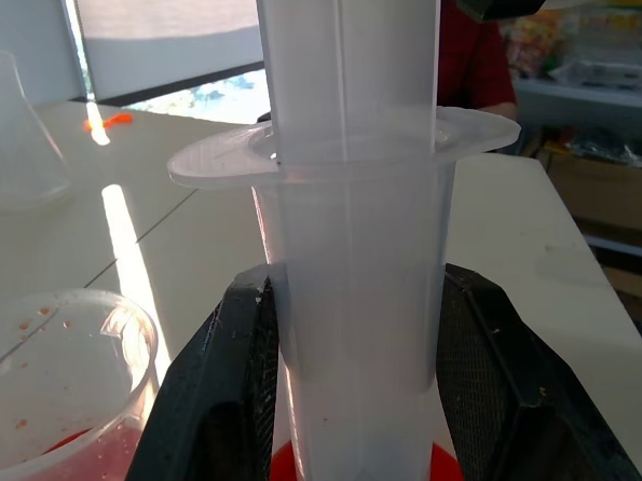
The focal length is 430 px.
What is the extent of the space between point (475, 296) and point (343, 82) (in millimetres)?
42

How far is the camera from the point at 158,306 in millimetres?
308

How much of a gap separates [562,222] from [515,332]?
17.19 inches

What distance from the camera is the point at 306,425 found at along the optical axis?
0.315 feet

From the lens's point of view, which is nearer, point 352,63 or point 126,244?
point 352,63

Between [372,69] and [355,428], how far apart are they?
72mm

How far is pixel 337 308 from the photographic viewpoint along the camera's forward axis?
0.081 metres

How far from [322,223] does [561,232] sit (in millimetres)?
425

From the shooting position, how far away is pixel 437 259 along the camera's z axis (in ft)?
0.263

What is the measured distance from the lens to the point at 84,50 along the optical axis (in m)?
0.903

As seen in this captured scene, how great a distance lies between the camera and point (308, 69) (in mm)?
67

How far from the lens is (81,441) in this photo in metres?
0.125

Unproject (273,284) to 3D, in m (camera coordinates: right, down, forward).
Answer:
(-0.010, 0.009, 0.087)

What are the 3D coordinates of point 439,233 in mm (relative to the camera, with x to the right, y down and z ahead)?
(22, -1, 78)

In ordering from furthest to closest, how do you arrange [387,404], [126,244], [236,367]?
[126,244] > [387,404] > [236,367]

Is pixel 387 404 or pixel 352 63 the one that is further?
pixel 387 404

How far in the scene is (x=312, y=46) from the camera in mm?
66
